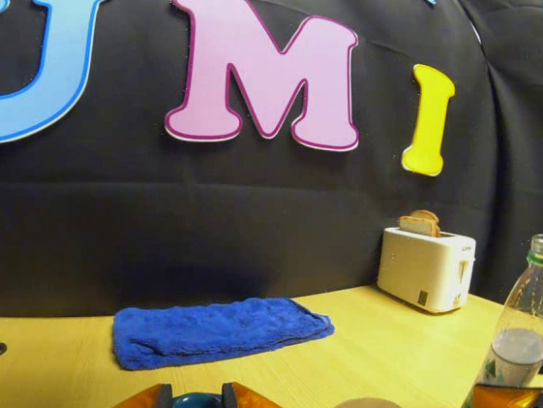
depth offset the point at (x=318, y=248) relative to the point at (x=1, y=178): 26.9 centimetres.
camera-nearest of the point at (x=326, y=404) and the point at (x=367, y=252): The point at (x=326, y=404).
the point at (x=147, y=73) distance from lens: 39.3 centimetres.
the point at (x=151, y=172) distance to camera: 42.9 centimetres.
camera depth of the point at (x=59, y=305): 41.5 centimetres.
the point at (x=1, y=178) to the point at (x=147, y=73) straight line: 27.9 centimetres.
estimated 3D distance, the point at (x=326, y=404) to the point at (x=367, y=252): 40.5 centimetres.
